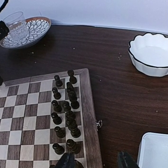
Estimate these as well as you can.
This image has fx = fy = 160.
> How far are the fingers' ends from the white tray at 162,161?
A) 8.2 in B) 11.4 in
A)
